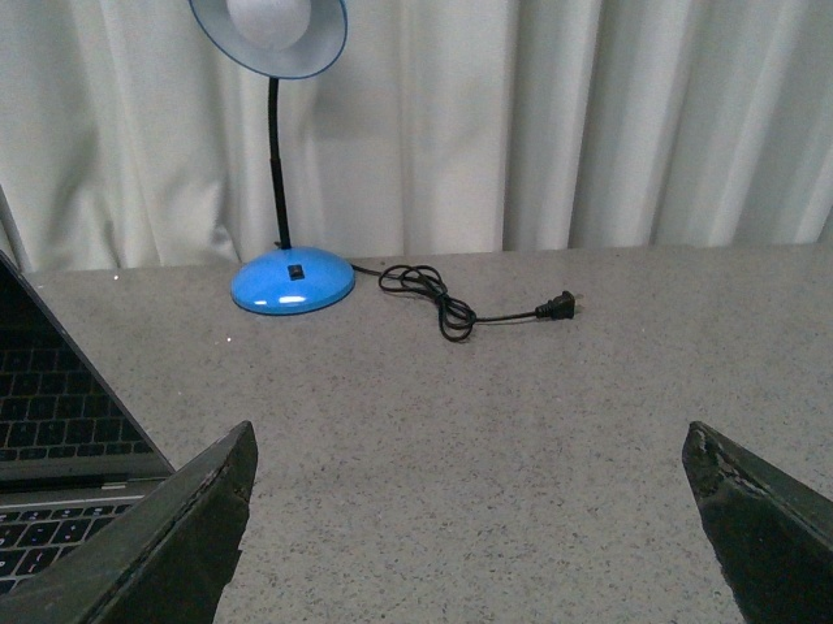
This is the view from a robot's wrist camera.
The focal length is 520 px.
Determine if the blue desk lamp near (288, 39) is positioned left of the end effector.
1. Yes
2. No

1

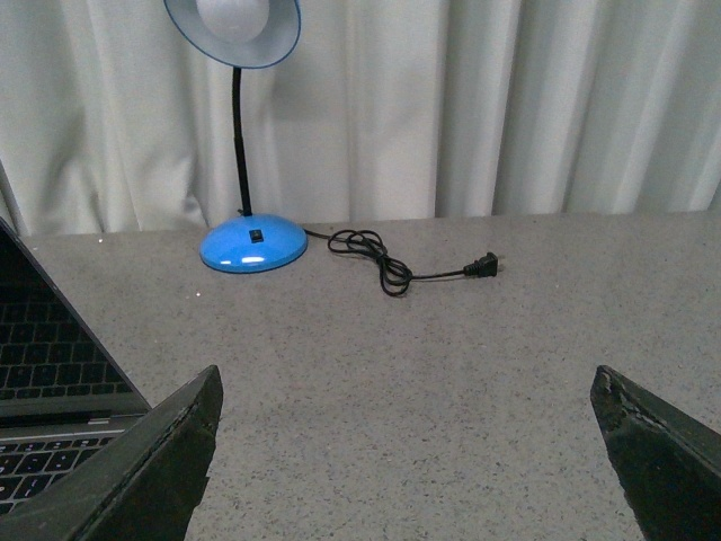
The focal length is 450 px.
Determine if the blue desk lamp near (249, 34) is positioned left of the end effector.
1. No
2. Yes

2

